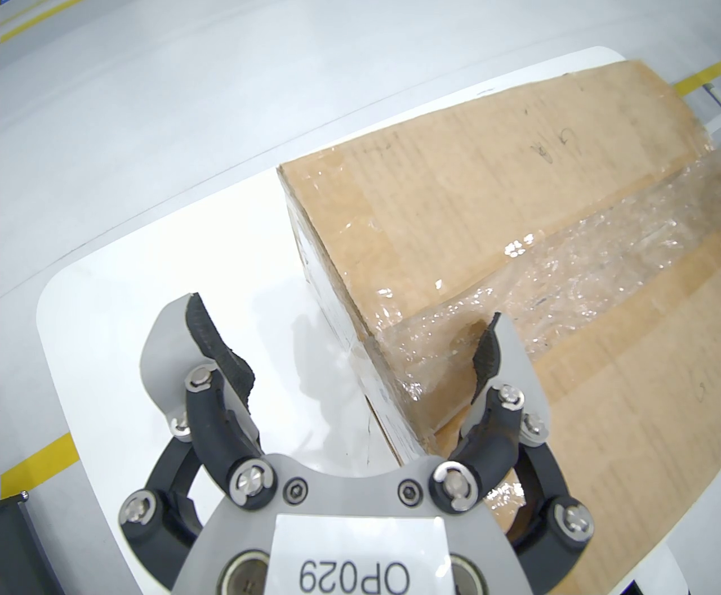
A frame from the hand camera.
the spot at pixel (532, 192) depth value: 13.9 centimeters
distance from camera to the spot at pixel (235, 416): 8.0 centimeters
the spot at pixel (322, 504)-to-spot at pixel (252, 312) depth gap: 21.6 centimeters
